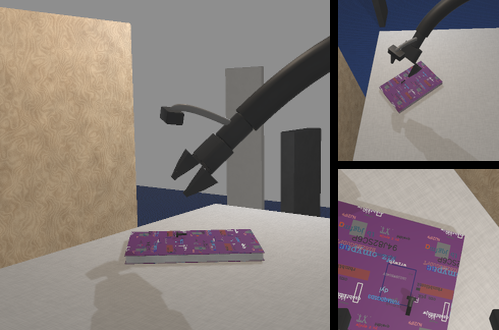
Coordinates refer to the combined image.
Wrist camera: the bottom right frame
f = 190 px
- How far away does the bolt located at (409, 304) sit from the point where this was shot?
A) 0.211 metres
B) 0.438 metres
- A) 0.211 metres
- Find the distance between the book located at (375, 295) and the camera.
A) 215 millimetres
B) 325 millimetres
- A) 215 millimetres
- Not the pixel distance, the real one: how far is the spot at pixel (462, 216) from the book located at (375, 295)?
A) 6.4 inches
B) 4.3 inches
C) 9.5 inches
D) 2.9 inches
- A) 6.4 inches
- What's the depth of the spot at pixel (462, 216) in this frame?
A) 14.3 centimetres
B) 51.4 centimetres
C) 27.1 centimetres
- C) 27.1 centimetres
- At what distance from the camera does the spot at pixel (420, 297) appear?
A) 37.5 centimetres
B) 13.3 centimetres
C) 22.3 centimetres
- C) 22.3 centimetres
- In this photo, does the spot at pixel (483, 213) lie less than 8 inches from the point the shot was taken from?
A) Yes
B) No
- B) No
